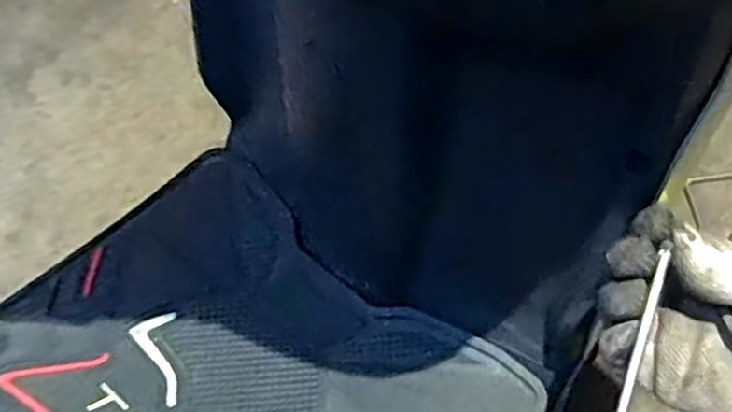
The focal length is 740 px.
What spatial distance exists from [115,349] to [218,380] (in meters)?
0.083

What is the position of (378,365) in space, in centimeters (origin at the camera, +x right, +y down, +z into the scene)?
(1.0, 11.6, 53.9)

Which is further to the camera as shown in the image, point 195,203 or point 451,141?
point 195,203

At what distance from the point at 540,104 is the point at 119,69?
1.029 metres

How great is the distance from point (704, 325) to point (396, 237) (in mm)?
240

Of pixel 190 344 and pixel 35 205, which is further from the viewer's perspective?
pixel 35 205

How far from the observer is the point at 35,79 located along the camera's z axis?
1.300m

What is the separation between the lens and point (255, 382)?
54.7 cm

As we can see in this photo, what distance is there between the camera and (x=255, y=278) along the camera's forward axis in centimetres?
60.0

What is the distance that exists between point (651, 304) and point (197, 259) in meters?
0.394

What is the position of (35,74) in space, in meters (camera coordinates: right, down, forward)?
(-0.508, -0.203, 1.310)

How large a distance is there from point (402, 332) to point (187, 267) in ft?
0.600

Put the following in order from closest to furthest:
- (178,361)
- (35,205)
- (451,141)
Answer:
(451,141) < (178,361) < (35,205)

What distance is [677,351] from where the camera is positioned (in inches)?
13.63

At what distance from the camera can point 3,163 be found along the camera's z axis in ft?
3.903

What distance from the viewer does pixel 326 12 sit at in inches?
16.74

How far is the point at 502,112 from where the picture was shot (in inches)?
16.04

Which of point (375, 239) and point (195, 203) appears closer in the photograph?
point (375, 239)

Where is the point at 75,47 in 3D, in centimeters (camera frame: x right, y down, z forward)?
(-46.2, -25.5, 134.5)

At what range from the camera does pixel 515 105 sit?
1.310 ft

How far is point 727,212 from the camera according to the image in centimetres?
95.2

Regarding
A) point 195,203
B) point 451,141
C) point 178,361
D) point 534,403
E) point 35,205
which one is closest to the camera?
point 451,141

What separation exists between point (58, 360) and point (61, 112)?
0.752 metres
